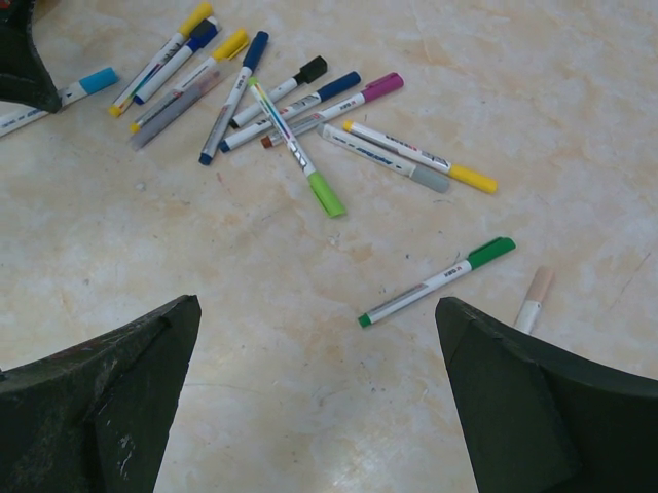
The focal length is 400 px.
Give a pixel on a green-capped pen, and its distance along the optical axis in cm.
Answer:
[436, 280], 31.7 cm

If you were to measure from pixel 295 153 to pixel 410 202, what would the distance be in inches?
4.16

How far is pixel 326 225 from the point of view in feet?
1.11

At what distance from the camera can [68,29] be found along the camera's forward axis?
1.263ft

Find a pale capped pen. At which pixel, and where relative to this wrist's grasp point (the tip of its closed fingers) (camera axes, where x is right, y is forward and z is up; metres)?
[533, 298], offset (0.167, 0.172, -0.019)

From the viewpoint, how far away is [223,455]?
0.958 feet

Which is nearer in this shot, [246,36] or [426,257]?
[426,257]

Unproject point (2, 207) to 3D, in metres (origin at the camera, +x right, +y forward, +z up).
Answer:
(-0.277, 0.338, 0.036)

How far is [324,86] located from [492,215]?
0.612 feet

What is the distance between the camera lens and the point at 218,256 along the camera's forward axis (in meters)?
0.33

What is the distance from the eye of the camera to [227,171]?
349 mm

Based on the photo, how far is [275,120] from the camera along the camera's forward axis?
33.8 centimetres

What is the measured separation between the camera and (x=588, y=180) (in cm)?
35.2

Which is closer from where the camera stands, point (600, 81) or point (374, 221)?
point (374, 221)

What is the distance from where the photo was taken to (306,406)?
0.989 ft

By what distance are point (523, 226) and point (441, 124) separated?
0.378ft

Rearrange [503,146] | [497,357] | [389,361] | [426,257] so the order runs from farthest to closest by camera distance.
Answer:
[503,146], [426,257], [389,361], [497,357]

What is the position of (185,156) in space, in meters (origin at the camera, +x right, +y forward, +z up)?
(-0.126, 0.352, 0.082)

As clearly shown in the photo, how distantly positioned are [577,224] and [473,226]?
9.0 centimetres
